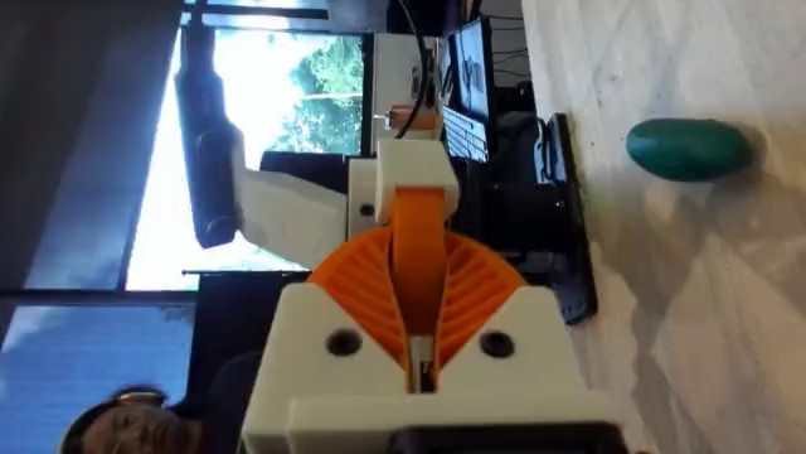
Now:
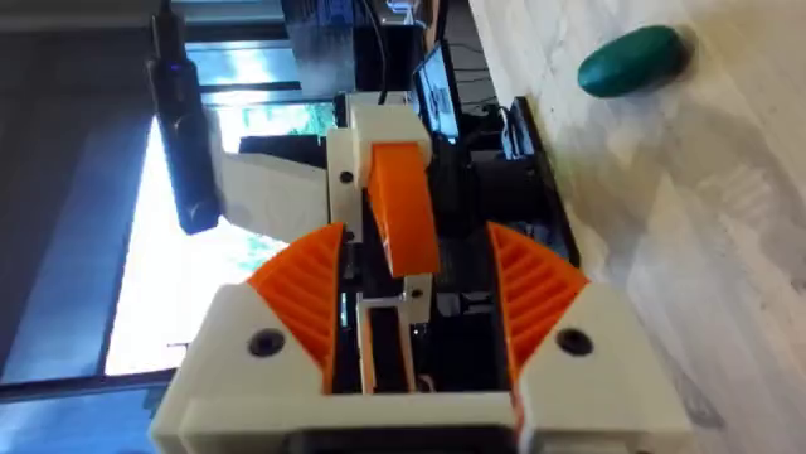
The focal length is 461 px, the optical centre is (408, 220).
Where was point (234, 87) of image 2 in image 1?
[257, 11]
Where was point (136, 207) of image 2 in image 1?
[156, 129]
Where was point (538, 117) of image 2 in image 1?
[575, 142]
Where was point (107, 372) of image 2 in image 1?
[127, 287]
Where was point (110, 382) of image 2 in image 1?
[130, 297]
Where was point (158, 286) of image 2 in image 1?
[175, 211]
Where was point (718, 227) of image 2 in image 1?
[749, 351]
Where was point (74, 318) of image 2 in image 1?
[95, 234]
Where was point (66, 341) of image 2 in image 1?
[87, 255]
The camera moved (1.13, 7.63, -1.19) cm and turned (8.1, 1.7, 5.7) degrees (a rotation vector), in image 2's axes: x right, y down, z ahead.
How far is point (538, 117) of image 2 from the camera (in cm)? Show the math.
Match in image 1: (575, 142)
Lens distortion: small
With the camera's turn undone = (575, 142) rotated by (-8.1, -1.7, -5.7) degrees = (552, 193)
Parallax in y = 193 - 117 = 76 px
Pixels from centre = 193 - 220 = -27 px
Depth = (focal length * move down - pixels from centre * move ahead) / parallax = (461 * 7.63 - (-27) * (-1.19)) / 76 = (3517.43 - 32.13) / 76 = 3485.3 / 76 = 45.9 cm
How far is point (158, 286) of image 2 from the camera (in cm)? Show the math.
Match in image 1: (175, 211)
Lens distortion: small
With the camera's turn undone = (175, 211) rotated by (-8.1, -1.7, -5.7) degrees = (158, 301)
Parallax in y = 301 - 286 = 15 px
Pixels from centre = 301 - 220 = 81 px
Depth = (focal length * move down - pixels from centre * move ahead) / parallax = (461 * 7.63 - 81 * (-1.19)) / 15 = (3517.43 - (-96.39)) / 15 = 3613.82 / 15 = 240.9 cm
